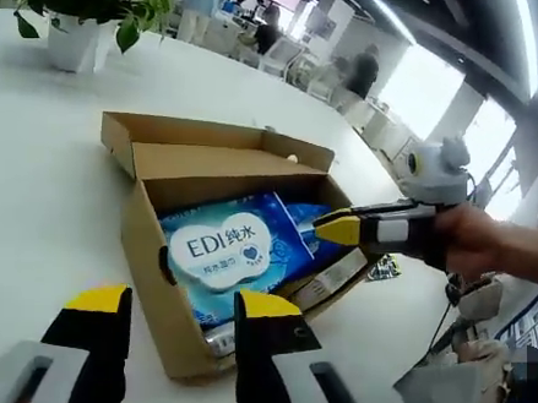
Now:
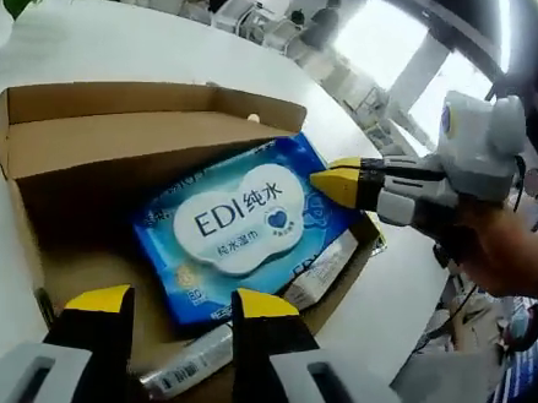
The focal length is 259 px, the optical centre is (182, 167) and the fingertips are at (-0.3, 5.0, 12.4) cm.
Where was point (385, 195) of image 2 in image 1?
[383, 223]
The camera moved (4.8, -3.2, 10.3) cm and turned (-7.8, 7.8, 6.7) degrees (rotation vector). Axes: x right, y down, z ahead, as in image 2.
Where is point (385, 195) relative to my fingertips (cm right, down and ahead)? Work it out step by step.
Match in image 1: (383, 223)
Lens distortion: too large to triangulate
Depth ≈ 14.1 cm
Right of the camera ≈ 14.3 cm
Down from the camera ≈ 1.9 cm
From the fingertips = (right, down, depth) - fingertips = (14.3, 1.9, 14.1) - (-0.3, 5.0, 12.4) = (14.6, -3.1, 1.7) cm
If I closed now, would that point be between the fingertips? no
